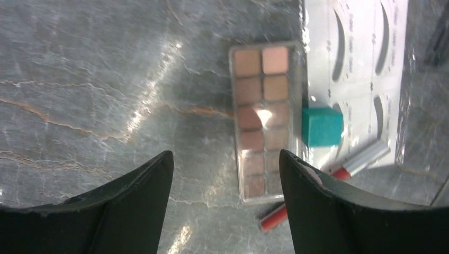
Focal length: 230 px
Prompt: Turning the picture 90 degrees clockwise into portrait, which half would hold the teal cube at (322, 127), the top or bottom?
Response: Bottom

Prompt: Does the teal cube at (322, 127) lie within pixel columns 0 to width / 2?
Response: No

